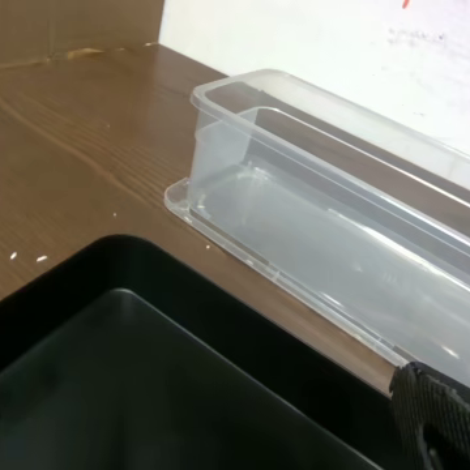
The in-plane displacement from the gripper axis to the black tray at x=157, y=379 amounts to 21 mm to the left and 106 mm down.
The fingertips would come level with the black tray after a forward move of 108 mm.
